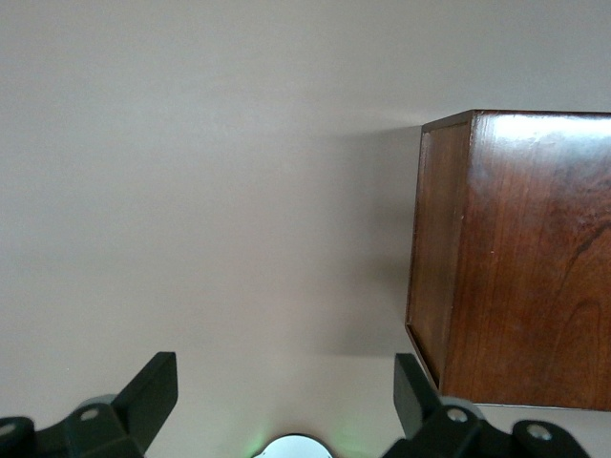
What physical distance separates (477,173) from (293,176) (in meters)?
0.300

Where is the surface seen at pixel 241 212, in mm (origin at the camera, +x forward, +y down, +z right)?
(625, -35, -114)

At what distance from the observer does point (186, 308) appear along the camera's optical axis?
664mm

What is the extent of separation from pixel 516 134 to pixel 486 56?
0.823ft

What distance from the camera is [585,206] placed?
0.394 meters

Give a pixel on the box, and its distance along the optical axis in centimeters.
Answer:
(516,258), 40.9 centimeters

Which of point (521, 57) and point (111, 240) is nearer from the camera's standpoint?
point (521, 57)

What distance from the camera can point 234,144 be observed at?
0.603m

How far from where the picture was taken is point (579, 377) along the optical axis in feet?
1.424

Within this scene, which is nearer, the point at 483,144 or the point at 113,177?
the point at 483,144

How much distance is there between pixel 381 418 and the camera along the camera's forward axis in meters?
0.691

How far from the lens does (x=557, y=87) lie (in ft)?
1.853

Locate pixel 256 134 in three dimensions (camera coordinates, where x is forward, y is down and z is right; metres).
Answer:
(0.598, -0.160, -0.084)

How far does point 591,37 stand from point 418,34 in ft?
0.838

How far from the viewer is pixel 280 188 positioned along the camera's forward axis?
0.614 m

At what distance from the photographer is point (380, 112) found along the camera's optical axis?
0.583m

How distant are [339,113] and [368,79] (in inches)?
2.62

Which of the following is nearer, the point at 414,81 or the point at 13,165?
the point at 414,81
